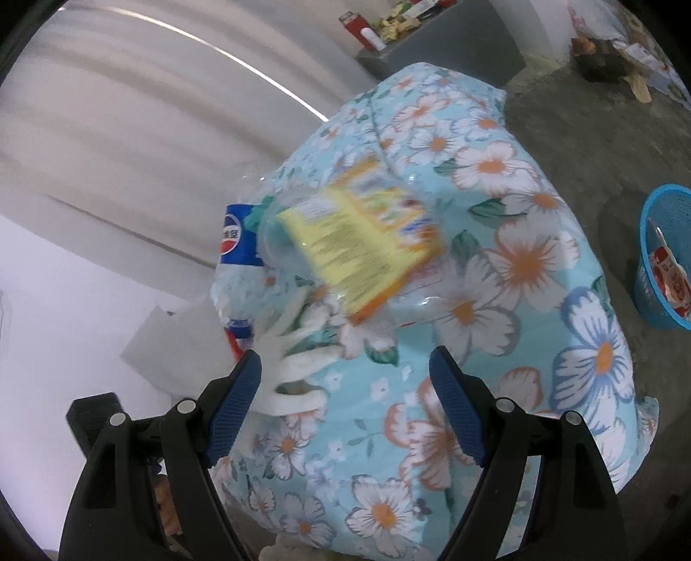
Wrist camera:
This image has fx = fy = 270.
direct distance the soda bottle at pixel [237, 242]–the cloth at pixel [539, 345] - 32.3 centimeters
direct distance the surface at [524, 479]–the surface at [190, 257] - 169.7 centimeters
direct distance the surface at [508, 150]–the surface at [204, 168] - 127.9 centimeters
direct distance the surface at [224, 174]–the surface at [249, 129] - 26.2 centimeters
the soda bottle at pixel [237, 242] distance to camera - 31.1 centimeters
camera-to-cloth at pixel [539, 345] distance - 11.5 centimeters
